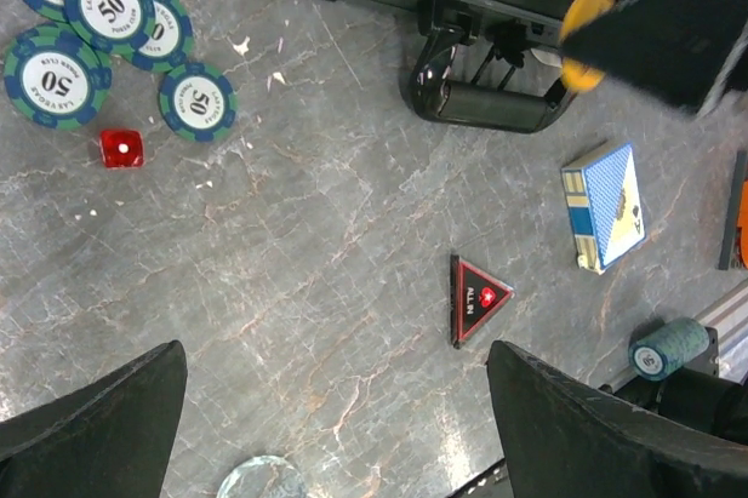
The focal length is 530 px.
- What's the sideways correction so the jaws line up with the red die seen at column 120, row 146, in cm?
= left 10.2
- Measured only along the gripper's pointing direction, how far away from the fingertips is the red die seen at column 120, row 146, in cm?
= 12.7
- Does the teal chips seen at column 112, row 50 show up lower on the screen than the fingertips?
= no
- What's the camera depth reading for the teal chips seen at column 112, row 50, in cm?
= 24.7
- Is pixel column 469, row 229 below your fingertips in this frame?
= no
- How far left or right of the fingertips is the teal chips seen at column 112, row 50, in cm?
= left 10.7
